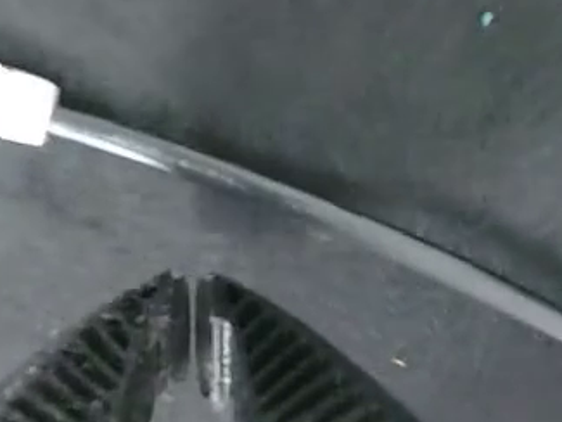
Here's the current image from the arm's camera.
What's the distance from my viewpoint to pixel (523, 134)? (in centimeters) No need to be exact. About 12 cm.
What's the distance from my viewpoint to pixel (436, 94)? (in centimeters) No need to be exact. About 11 cm.
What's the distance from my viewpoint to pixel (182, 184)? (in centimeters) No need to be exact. About 12 cm.
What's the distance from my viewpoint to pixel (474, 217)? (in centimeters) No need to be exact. About 13 cm.
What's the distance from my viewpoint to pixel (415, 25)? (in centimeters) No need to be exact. About 10 cm.
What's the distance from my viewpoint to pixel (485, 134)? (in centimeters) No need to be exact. About 12 cm.
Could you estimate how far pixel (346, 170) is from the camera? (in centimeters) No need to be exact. About 12 cm.
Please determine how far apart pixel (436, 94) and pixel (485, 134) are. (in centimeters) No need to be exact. About 1 cm.
